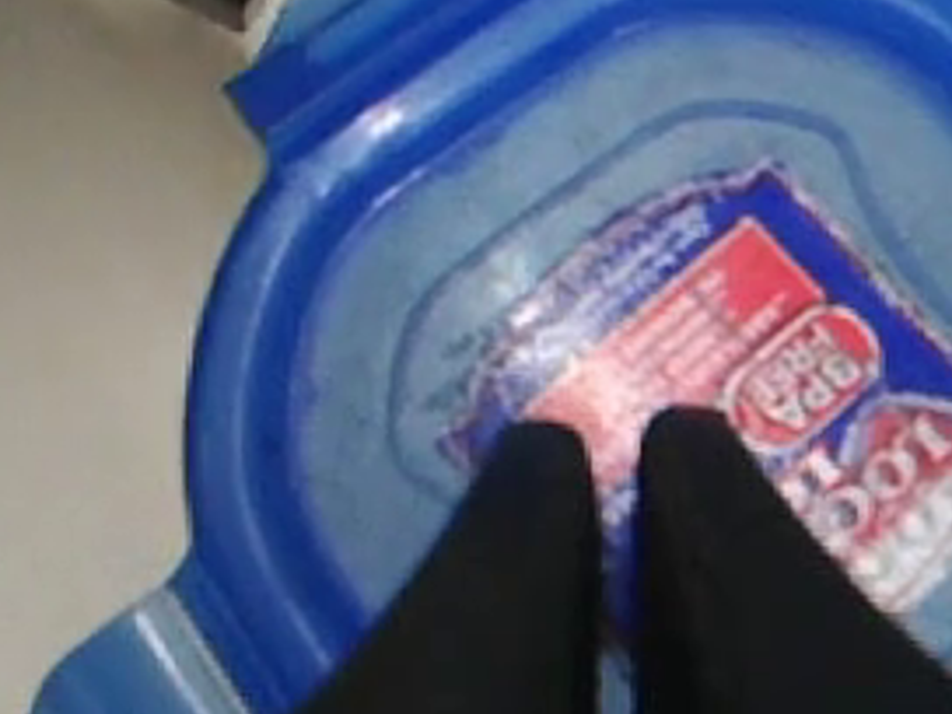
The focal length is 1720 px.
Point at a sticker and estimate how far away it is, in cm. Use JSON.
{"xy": [722, 295], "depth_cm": 13.7}
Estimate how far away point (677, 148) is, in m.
0.14
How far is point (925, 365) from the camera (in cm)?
13.5
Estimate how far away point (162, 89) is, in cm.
32.7
